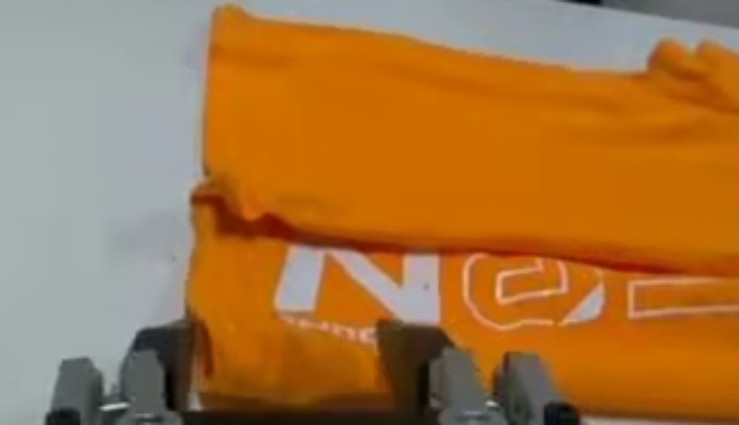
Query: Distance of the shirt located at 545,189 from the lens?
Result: ~38.2 centimeters
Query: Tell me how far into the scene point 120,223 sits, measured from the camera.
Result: ~28.0 centimeters
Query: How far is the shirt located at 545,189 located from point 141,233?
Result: ~20.0 centimeters
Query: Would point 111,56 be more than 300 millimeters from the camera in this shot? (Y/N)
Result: Y
